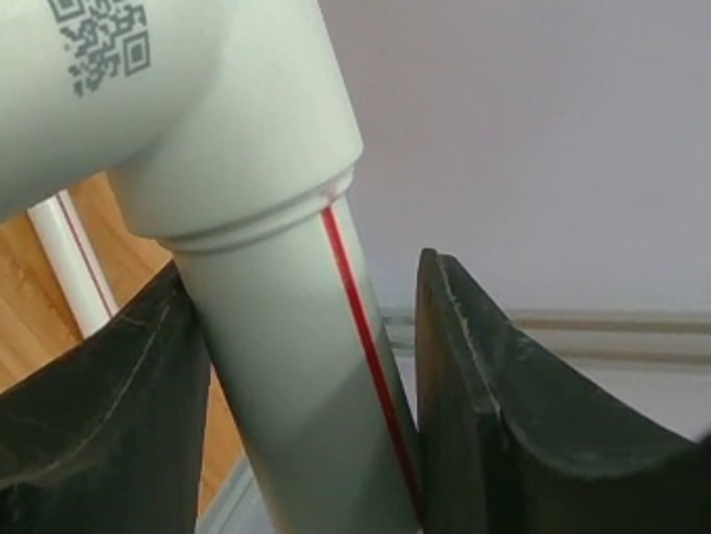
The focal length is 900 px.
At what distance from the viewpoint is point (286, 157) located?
111 millimetres

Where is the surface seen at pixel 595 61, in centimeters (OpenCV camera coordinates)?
(13.9, -12.0, 51.9)

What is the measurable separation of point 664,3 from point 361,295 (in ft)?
1.357

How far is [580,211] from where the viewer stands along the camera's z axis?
604mm

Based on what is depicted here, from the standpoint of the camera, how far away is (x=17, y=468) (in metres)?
0.069

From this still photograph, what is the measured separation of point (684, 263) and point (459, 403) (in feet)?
1.781

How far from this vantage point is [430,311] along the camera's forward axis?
0.397ft

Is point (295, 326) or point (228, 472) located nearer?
point (295, 326)

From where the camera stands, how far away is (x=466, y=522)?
89mm

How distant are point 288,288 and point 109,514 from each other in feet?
0.154

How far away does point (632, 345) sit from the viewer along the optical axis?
0.638 m

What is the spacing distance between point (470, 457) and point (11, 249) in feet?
1.541

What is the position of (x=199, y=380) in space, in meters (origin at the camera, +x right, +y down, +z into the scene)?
(-0.023, 0.016, 0.131)

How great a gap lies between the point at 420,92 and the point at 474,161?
2.43 inches

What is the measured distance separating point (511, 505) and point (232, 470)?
0.594m

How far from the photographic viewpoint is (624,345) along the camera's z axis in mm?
643

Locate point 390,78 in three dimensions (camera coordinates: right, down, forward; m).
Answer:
(0.023, -0.127, 0.595)

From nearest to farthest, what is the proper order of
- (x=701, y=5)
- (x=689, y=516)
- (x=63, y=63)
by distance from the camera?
(x=689, y=516) → (x=63, y=63) → (x=701, y=5)

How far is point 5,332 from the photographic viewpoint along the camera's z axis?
1.650 ft

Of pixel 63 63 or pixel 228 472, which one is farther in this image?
pixel 228 472

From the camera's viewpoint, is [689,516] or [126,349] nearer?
[689,516]

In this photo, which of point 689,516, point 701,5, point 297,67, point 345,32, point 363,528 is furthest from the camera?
point 345,32

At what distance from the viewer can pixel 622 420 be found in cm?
8.5
